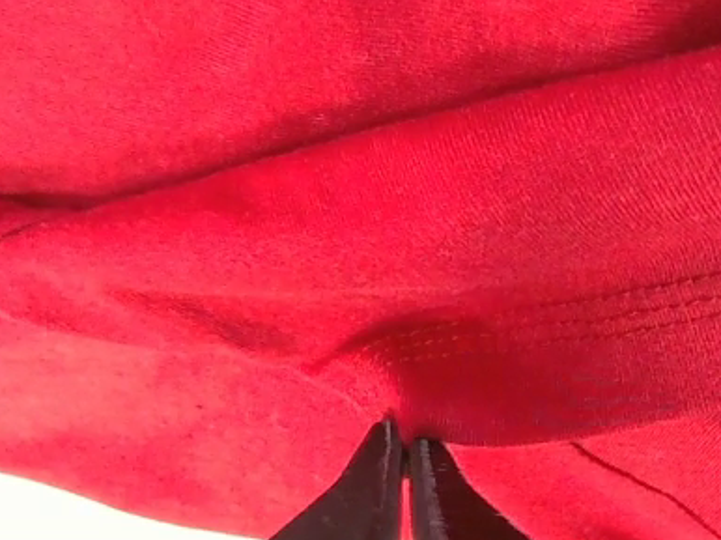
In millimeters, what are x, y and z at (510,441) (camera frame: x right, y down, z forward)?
(29, 33, 139)

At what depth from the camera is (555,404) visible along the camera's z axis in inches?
5.23

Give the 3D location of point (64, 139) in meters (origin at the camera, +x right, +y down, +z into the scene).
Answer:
(-0.053, -0.023, 0.138)

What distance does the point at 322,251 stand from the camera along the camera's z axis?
0.122 meters

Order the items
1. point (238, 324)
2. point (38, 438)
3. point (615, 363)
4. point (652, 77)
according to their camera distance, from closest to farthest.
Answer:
point (652, 77)
point (615, 363)
point (238, 324)
point (38, 438)

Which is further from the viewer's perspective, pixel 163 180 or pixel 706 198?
pixel 163 180

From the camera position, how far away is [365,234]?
11.9 cm

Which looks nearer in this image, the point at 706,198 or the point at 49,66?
the point at 706,198

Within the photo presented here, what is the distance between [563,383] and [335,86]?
65mm

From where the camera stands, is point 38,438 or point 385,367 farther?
point 38,438

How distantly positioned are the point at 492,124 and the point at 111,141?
6.8 cm

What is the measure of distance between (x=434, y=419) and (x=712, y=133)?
2.86 inches

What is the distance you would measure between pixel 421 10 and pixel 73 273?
78 mm

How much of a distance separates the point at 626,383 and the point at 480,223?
1.62 inches

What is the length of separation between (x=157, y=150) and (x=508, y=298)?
6.7 cm

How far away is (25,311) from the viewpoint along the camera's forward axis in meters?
0.149

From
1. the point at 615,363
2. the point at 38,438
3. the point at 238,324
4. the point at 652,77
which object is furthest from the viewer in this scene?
the point at 38,438

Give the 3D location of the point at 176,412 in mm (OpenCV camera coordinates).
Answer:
(-45, 35, 181)

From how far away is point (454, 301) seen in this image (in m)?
0.131

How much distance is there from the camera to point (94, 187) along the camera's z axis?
14.5cm

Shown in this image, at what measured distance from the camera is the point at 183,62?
0.403 ft

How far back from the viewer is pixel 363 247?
0.394ft

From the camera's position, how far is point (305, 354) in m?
0.153
